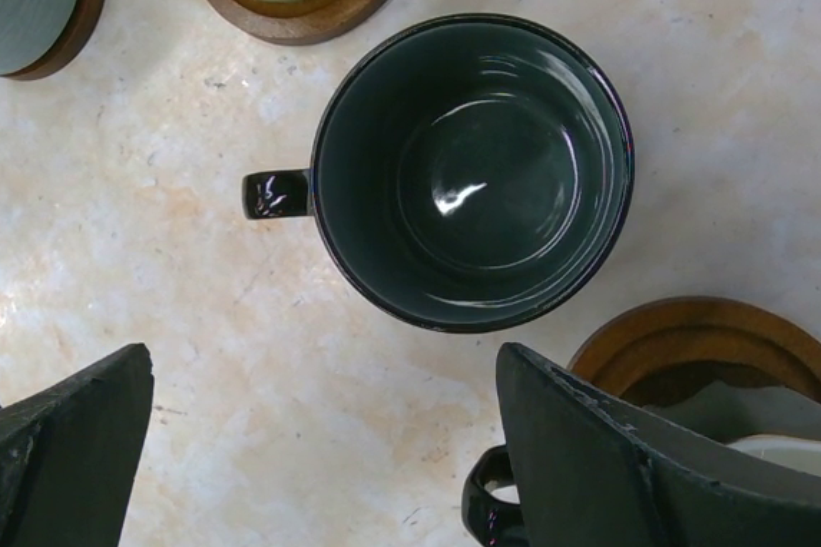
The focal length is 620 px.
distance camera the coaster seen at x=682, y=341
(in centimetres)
About 23.8 centimetres.
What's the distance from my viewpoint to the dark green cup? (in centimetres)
About 25.5 centimetres.
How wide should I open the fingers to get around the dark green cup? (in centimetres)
About 8.9 centimetres.
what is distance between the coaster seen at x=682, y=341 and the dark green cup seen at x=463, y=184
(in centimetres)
About 10.5 centimetres.
